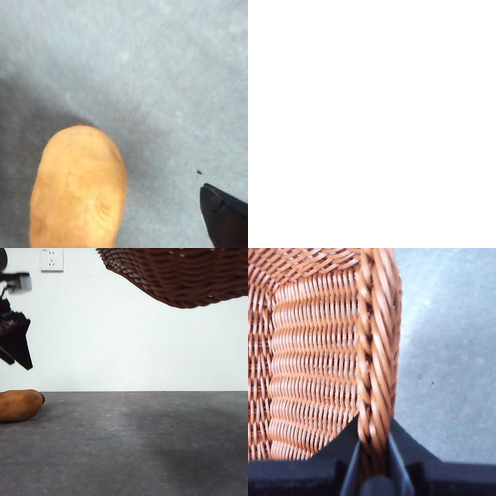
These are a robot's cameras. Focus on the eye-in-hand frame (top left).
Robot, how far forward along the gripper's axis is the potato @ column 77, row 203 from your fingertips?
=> 4.0 centimetres in the pointing direction.
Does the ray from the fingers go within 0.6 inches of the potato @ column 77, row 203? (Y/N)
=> N
